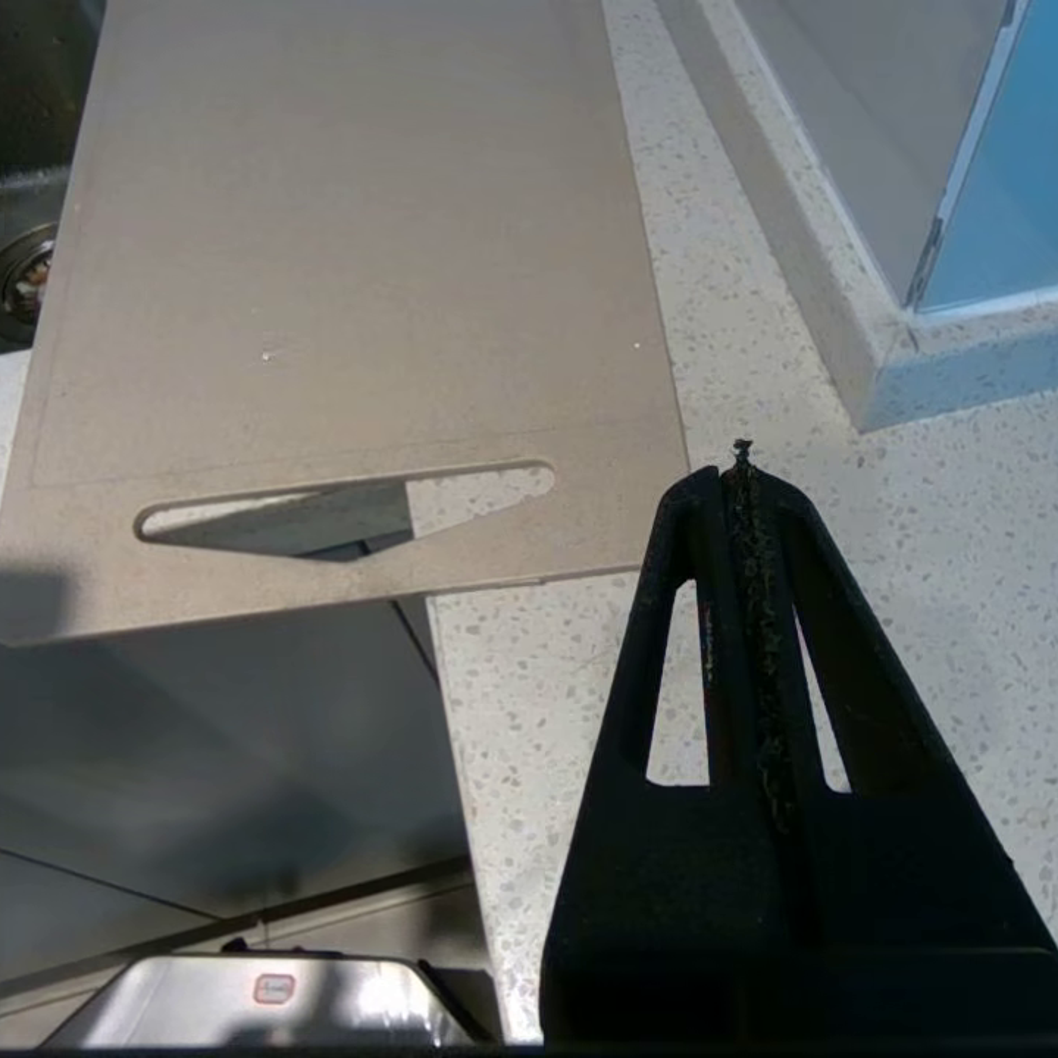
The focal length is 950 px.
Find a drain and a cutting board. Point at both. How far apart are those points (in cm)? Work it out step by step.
Drain: at (9, 296), depth ≈ 66.6 cm
Cutting board: at (354, 303), depth ≈ 39.7 cm
Gap in the image plane ≈ 33.9 cm
Depth gap = 66.6 − 39.7 = 26.9 cm
Straight-line distance = √(gap in the image plane² + depth gap²) = √(33.9² + 26.9²) = 43.3 cm
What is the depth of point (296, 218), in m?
0.417
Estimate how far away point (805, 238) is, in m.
0.381
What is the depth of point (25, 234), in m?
0.700
